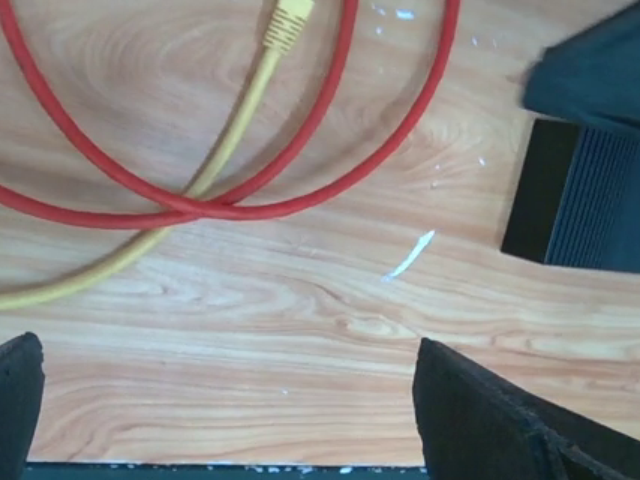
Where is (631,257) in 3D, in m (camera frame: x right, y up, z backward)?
(0.151, -0.009, -0.341)

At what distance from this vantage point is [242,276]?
0.277m

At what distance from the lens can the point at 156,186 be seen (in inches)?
9.26

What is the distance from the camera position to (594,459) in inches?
3.44

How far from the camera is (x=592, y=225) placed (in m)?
0.323

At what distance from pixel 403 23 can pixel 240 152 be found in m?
0.089

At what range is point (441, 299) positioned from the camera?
329 mm

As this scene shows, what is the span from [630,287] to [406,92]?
18.9cm

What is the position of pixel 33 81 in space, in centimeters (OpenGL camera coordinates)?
(-9.6, 5.3, -20.9)

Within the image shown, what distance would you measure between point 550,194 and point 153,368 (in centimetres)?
19.7

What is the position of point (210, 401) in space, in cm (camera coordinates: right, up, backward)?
(-4.9, -7.2, -28.3)

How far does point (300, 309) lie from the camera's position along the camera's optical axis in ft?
0.963

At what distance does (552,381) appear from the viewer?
37.9 cm

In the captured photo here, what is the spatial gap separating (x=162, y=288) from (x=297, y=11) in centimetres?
12.2

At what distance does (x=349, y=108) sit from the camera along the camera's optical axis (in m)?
0.282

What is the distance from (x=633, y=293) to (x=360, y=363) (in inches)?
6.90

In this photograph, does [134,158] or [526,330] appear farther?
[526,330]

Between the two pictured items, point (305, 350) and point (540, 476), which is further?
point (305, 350)

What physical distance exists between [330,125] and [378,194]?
40 millimetres

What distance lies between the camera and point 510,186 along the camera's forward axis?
332mm

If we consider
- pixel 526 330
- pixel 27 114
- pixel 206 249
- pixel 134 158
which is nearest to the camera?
pixel 27 114

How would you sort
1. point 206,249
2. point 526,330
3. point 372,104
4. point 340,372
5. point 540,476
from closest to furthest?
point 540,476
point 206,249
point 372,104
point 340,372
point 526,330

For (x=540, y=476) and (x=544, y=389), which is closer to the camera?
(x=540, y=476)
